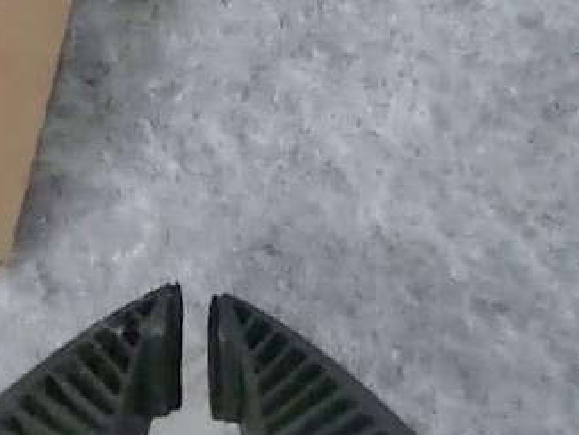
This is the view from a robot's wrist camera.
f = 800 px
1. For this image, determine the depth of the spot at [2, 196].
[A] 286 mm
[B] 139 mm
[B]
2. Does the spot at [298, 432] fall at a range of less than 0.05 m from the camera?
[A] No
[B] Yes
[A]
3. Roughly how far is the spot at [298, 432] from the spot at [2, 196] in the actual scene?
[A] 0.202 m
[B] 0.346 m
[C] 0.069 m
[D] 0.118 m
[C]
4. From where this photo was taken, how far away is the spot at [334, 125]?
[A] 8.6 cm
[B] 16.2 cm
[B]
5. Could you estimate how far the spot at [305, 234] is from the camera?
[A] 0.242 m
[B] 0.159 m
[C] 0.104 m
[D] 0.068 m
[B]
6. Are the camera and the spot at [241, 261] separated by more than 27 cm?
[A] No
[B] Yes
[A]
